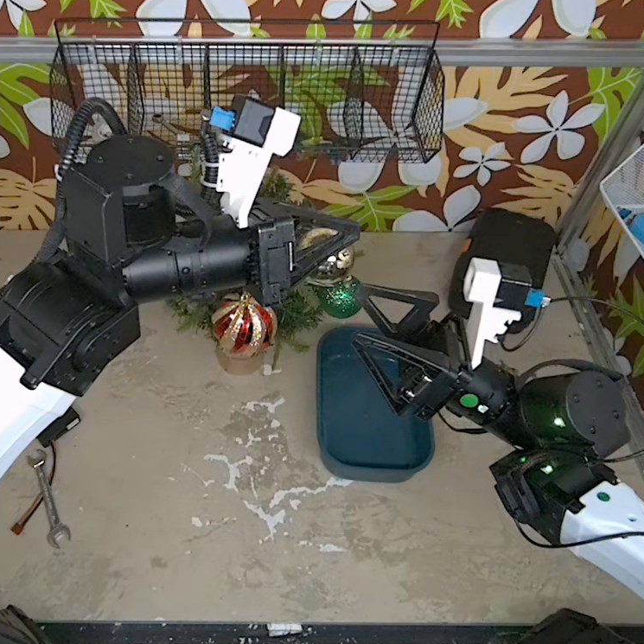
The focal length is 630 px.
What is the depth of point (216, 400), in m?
1.014
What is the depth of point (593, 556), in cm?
53.4
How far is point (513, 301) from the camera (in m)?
0.525
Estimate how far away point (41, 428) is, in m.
0.428
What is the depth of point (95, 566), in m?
0.851
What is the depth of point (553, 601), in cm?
83.1
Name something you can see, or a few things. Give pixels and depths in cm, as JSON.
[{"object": "silver wrench", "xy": [36, 458], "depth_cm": 93.6}]
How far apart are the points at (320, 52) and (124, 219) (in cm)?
64.9
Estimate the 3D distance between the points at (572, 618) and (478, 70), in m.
0.776
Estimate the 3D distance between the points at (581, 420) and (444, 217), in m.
0.812
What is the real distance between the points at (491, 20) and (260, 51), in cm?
34.5
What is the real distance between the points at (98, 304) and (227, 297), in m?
0.324
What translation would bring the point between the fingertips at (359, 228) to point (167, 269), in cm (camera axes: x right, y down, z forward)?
-15.0, 3.6, -5.5
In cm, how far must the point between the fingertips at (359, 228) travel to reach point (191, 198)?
17.1
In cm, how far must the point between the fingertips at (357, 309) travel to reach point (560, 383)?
17.5
